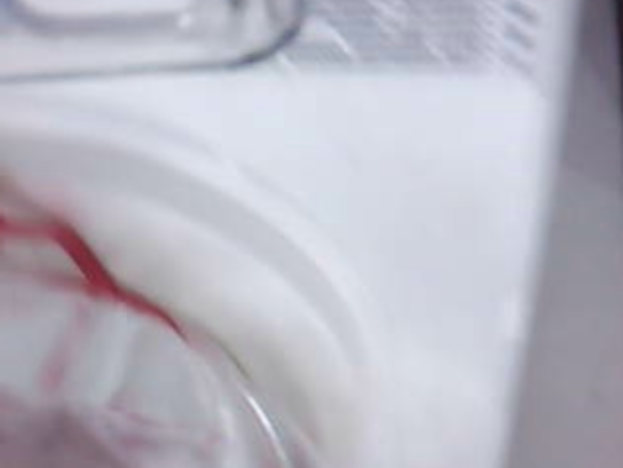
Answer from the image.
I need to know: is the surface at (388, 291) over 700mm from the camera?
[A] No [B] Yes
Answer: A
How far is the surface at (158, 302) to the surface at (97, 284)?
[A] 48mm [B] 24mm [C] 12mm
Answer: B
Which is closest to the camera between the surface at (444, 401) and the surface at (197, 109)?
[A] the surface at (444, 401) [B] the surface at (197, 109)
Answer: B
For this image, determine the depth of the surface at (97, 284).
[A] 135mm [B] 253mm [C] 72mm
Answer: B
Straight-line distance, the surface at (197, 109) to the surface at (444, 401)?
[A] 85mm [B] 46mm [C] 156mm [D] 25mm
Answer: C
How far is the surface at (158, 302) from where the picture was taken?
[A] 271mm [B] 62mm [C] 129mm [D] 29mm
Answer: A
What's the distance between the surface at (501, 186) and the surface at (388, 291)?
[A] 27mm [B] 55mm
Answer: B
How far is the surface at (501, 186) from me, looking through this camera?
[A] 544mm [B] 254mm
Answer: B
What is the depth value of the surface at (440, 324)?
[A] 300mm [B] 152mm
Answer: A
